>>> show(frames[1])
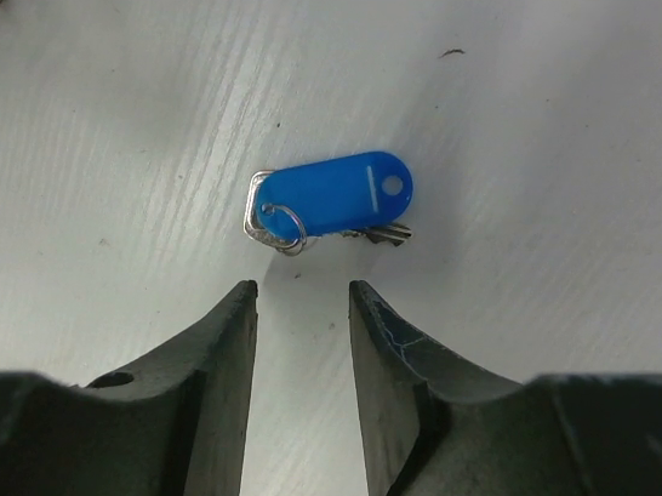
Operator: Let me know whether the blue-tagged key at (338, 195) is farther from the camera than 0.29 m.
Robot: no
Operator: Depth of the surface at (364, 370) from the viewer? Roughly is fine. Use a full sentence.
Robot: The distance between the lens and the surface at (364, 370) is 0.11 m.
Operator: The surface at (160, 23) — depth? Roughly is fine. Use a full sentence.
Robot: The surface at (160, 23) sits 0.13 m from the camera.
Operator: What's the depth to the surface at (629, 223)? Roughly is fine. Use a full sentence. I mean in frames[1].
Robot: The surface at (629, 223) appears at a camera distance of 0.14 m.
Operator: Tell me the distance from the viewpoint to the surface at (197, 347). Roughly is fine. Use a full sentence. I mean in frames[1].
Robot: Measured from the camera, the surface at (197, 347) is 0.09 m away.
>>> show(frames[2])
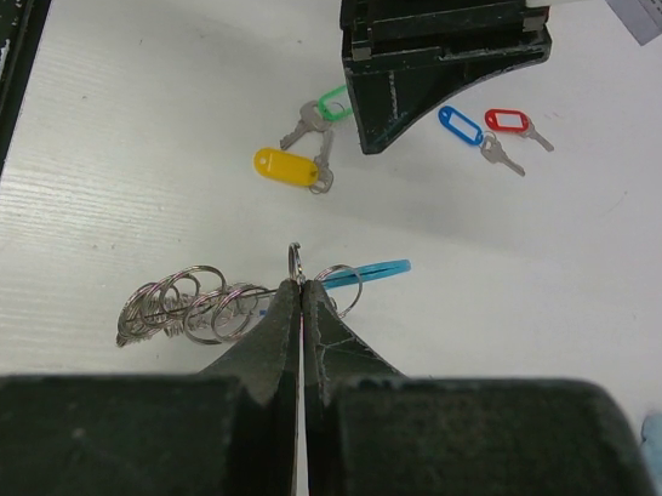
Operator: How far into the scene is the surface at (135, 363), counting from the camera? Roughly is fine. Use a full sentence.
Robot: The scene depth at the surface at (135, 363) is 0.28 m.
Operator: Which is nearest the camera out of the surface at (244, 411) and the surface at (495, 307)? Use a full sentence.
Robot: Of the surface at (244, 411) and the surface at (495, 307), nearest the camera position is the surface at (244, 411).
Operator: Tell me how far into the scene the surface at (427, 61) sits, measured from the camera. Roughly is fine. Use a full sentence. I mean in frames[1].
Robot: The surface at (427, 61) is at a depth of 0.13 m.
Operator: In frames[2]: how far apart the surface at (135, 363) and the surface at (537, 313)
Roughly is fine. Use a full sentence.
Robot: The distance of the surface at (135, 363) from the surface at (537, 313) is about 0.33 m.
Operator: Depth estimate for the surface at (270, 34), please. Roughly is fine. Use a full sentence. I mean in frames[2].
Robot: The distance from the camera to the surface at (270, 34) is 0.36 m.
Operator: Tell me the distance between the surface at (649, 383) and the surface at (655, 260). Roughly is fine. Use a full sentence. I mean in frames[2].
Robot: The distance from the surface at (649, 383) to the surface at (655, 260) is 0.13 m.
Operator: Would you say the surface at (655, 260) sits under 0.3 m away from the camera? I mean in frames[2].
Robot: no
